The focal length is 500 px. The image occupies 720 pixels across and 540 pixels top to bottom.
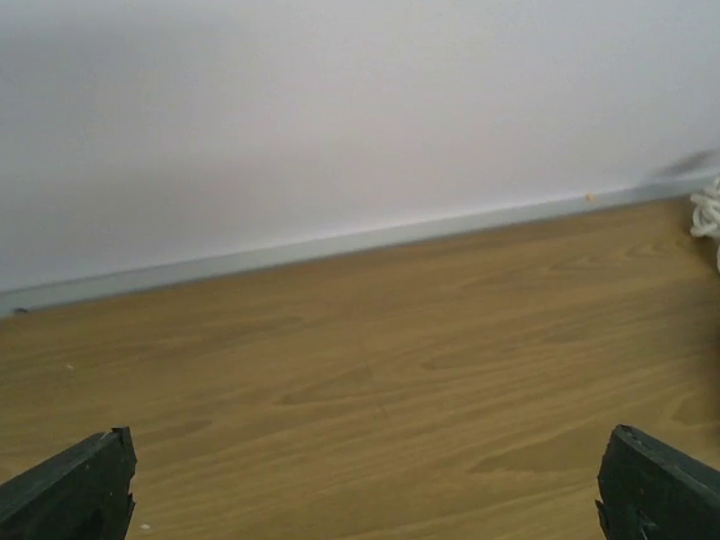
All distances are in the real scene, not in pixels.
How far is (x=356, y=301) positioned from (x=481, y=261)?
13.6 cm

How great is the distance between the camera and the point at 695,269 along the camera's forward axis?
1.718ft

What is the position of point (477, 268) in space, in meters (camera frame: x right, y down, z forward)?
(0.115, -0.002, 0.492)

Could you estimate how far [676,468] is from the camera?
0.074 m

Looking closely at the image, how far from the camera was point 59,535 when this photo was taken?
7.8 cm

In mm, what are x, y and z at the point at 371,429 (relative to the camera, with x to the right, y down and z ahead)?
(9, 126, 390)

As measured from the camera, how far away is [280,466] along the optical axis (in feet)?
1.203

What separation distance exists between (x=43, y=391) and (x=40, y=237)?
0.395ft

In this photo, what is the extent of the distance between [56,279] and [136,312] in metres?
0.084

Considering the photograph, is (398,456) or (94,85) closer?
(94,85)

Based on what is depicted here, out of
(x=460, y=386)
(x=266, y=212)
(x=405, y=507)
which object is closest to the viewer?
(x=405, y=507)

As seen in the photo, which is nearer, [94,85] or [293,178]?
[94,85]

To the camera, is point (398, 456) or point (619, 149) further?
point (619, 149)

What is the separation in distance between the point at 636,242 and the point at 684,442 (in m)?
0.216

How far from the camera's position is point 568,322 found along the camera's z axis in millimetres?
468

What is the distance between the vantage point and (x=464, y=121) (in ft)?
1.386

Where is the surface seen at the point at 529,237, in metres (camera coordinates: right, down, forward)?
(0.177, -0.034, 0.523)

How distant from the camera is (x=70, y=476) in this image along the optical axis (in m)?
0.078

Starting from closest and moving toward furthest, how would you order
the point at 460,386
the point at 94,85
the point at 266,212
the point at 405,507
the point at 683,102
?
the point at 94,85, the point at 405,507, the point at 460,386, the point at 266,212, the point at 683,102

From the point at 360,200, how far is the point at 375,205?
0.065 feet

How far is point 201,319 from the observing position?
42.8 centimetres

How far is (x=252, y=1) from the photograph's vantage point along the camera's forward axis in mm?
289

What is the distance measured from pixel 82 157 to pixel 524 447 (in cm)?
39.4
